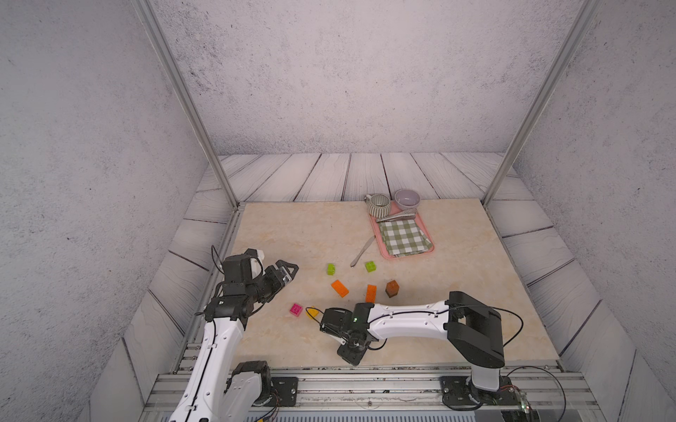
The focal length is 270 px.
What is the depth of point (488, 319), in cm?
48.6
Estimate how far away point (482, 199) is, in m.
1.257
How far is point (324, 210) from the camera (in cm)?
121.2
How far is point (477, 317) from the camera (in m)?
0.500
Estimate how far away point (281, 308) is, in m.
0.918
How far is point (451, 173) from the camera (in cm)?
116.5
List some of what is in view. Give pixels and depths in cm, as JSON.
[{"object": "purple bowl", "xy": [408, 199], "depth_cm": 120.4}, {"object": "ribbed grey cup", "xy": [379, 205], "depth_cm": 112.9}, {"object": "metal tongs", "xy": [408, 214], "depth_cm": 112.8}]
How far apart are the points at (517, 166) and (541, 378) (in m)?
0.739
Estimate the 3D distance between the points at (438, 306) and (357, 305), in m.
0.201
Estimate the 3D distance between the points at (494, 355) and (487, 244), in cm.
72.3
